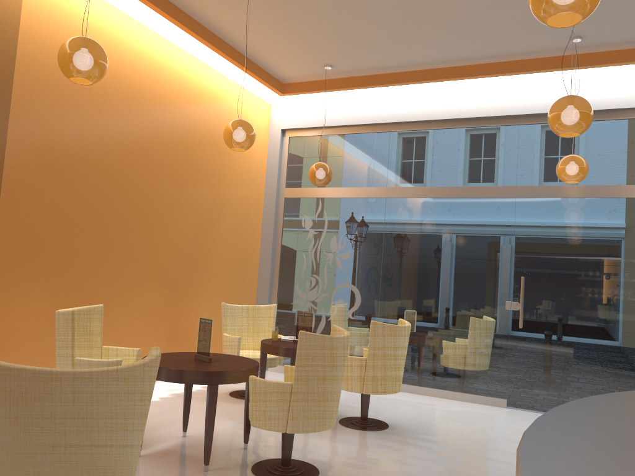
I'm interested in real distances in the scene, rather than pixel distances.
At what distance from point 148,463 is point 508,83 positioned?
568cm

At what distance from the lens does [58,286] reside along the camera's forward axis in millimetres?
4915

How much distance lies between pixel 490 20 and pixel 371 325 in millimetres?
3189

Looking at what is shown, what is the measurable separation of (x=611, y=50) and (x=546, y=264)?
7.94ft

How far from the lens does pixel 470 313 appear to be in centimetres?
673

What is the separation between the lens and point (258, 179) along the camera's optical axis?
7.90 metres

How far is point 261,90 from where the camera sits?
24.8 feet

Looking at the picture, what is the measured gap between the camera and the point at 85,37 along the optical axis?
343cm

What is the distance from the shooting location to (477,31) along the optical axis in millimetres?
5642

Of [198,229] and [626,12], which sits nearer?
[626,12]

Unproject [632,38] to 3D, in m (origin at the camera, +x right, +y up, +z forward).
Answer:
(3.18, 2.02, 5.55)

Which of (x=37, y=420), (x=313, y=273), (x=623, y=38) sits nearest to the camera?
(x=37, y=420)

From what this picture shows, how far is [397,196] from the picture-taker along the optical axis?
23.9 ft

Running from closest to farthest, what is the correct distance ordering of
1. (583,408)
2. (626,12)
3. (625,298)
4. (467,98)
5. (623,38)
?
(583,408), (626,12), (623,38), (625,298), (467,98)

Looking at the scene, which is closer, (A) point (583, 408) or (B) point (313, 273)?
(A) point (583, 408)

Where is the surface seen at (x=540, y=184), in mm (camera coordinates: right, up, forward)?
(2650, 638, 6537)

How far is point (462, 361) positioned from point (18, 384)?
18.7 feet

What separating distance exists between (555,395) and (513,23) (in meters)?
4.07

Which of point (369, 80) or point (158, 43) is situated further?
point (369, 80)

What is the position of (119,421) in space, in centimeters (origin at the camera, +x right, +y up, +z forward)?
(-74, -68, 205)

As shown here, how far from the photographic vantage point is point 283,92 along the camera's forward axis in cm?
757

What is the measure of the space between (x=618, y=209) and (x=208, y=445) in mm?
5077

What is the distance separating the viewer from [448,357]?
6795 mm
